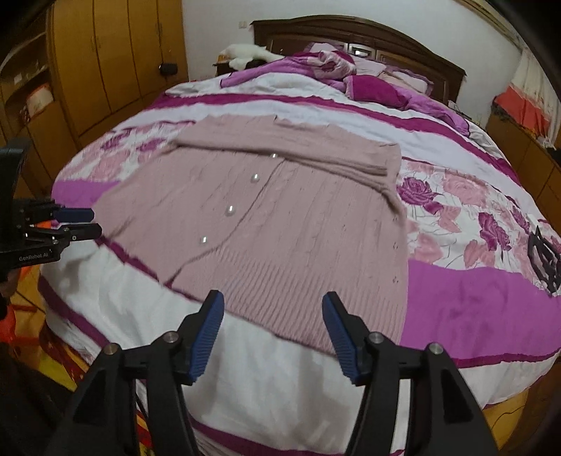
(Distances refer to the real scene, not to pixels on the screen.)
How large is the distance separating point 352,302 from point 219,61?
239.5 cm

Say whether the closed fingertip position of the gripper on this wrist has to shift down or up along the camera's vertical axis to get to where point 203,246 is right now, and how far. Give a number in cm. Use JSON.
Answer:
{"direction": "up", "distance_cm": 2.9}

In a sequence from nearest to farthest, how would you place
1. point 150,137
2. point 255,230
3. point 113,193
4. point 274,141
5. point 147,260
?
point 147,260 < point 255,230 < point 113,193 < point 274,141 < point 150,137

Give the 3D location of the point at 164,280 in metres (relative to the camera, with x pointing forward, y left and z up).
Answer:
(0.177, 0.096, -0.038)

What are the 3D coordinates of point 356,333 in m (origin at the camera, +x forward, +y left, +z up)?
(0.078, -0.036, -0.039)

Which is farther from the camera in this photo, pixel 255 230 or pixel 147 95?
pixel 147 95

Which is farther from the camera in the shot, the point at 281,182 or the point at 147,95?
the point at 147,95

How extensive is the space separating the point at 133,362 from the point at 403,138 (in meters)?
0.622

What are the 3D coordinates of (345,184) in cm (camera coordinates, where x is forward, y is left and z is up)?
(30.0, -11.2, 8.1)

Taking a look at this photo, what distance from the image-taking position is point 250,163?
1.052 ft

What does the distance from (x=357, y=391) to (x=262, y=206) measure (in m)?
0.226

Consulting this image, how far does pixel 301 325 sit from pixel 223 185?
0.217 metres

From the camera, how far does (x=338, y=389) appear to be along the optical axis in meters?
0.123

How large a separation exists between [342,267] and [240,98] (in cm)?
71.7

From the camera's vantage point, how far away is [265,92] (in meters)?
0.706

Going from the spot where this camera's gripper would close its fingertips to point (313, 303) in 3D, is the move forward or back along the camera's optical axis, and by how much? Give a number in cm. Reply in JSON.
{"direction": "forward", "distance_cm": 4.1}

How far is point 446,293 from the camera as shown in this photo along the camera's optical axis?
0.188 m

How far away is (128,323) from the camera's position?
0.148m

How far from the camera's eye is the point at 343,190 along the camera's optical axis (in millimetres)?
292

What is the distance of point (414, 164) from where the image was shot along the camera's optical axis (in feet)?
1.177

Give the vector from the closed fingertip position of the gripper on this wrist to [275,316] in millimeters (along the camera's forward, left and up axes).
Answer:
(33, -3, -24)

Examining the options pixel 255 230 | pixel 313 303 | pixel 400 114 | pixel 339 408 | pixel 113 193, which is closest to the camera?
pixel 339 408

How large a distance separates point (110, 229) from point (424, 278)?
0.391m

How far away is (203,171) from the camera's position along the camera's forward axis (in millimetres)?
317

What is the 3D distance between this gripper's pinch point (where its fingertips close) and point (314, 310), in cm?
5.6

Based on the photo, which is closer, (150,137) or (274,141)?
(274,141)

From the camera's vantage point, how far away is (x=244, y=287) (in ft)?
0.590
